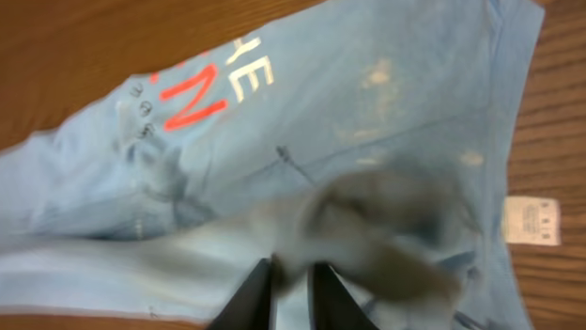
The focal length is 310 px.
The estimated depth of the spot at (291, 119) from the camera is 8.5 inches.
The estimated depth of the spot at (571, 193) from the camera is 6.3 inches.
The estimated depth of the spot at (218, 225) from the camera is 9.3 inches.
The estimated depth of the spot at (434, 244) from the camera is 6.9 inches.
The estimated depth of the spot at (93, 17) from the camera is 11.8 inches.
